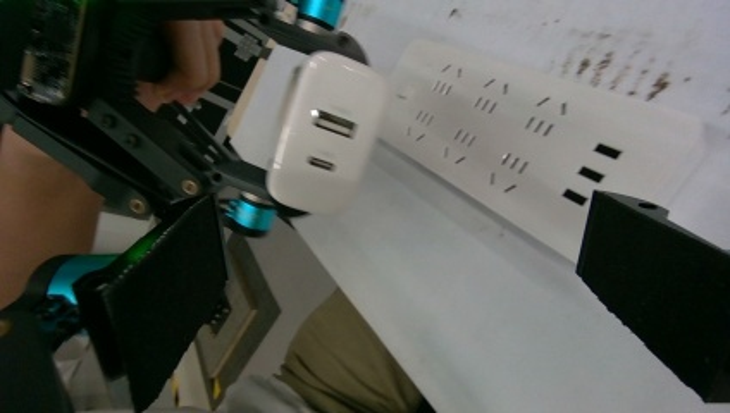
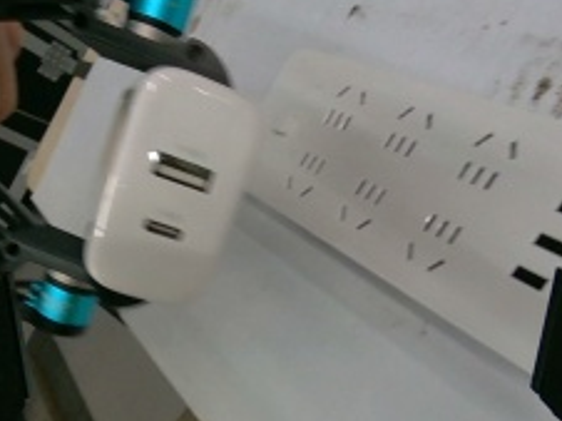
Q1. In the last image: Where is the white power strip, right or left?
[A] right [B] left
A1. [A]

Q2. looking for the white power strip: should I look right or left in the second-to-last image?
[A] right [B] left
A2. [A]

